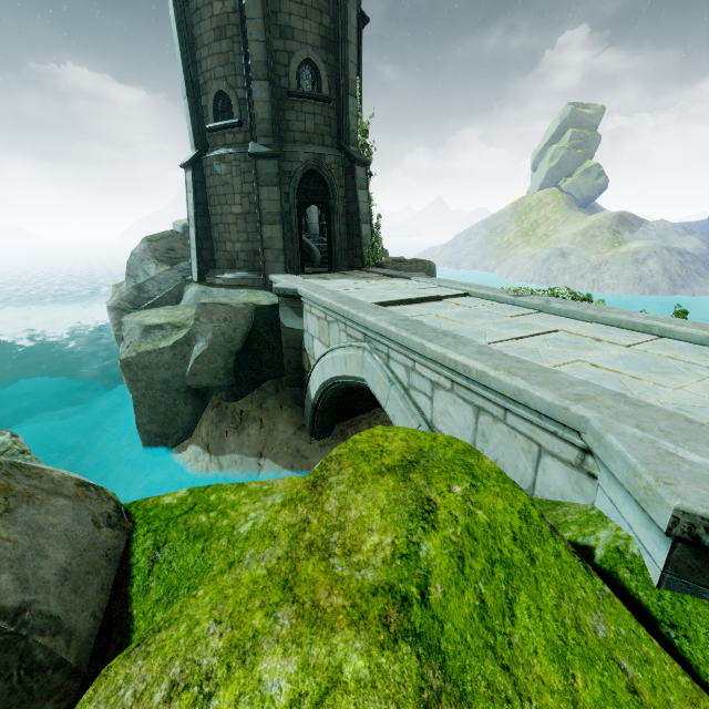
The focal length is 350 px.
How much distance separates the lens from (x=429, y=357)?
14.9ft

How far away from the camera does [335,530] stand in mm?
2061

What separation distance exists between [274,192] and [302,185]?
127cm

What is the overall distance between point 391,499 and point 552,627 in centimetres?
98

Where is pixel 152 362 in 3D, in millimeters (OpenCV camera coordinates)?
(-6189, 254, 10852)

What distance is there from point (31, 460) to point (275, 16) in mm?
13627

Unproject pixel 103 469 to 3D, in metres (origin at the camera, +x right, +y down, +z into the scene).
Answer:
(-9.41, 4.30, 13.30)

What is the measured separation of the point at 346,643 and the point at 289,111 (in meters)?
13.9

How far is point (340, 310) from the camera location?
22.7 feet

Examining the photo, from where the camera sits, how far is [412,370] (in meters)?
5.16

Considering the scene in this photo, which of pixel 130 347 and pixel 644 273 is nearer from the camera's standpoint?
pixel 130 347

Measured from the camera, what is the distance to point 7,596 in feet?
6.25

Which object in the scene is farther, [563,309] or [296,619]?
[563,309]

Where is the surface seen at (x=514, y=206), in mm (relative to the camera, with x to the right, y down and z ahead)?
(28082, -25944, 62188)

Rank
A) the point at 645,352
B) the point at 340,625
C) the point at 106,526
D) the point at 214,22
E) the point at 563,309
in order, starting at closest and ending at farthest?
the point at 340,625, the point at 106,526, the point at 645,352, the point at 563,309, the point at 214,22

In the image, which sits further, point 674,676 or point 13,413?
point 13,413

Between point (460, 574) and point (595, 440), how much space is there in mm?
1601

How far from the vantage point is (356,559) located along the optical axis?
1.86 meters

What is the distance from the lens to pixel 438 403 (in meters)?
4.71

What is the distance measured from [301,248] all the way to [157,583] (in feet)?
39.1

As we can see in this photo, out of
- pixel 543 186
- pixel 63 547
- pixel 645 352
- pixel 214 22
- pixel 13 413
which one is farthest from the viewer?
pixel 543 186

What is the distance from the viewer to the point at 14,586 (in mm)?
1971

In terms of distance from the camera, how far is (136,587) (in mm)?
2490
